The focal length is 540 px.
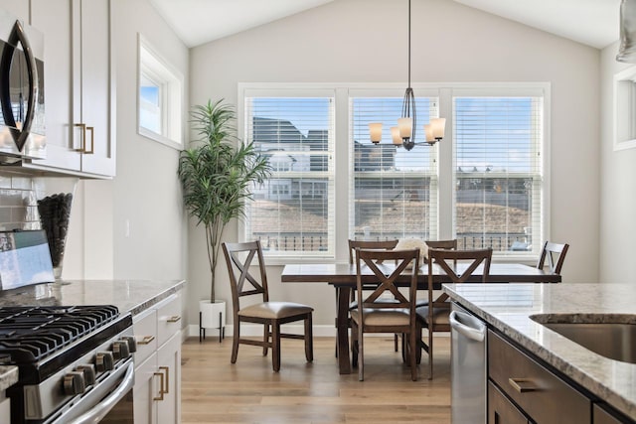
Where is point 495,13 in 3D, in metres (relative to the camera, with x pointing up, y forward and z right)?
(1.95, 5.31, 1.74)

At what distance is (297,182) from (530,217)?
7.76ft

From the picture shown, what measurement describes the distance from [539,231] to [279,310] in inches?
112

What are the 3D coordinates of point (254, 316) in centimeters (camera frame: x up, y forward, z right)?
(-81, 418, -49)

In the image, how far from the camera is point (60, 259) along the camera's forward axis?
2.62 m

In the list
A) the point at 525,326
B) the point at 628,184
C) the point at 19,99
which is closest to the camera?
the point at 525,326

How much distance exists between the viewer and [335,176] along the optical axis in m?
5.43

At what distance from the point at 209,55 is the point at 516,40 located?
10.0 ft

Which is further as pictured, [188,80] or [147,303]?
[188,80]

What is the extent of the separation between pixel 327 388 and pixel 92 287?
1.93 metres

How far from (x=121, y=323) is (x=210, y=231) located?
141 inches

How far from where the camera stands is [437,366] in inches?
169

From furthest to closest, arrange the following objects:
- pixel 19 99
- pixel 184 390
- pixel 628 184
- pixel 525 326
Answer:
1. pixel 628 184
2. pixel 184 390
3. pixel 19 99
4. pixel 525 326

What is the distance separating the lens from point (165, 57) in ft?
15.0

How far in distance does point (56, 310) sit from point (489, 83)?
4.72 meters

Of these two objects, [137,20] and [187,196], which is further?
[187,196]

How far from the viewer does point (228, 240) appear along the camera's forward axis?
5.39 metres

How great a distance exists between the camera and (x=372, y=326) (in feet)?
12.7

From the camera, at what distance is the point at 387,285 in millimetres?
3811

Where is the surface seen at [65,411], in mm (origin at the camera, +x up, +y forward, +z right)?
(-488, 1324, -618)

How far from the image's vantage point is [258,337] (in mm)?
5277

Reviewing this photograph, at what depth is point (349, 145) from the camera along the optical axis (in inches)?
214
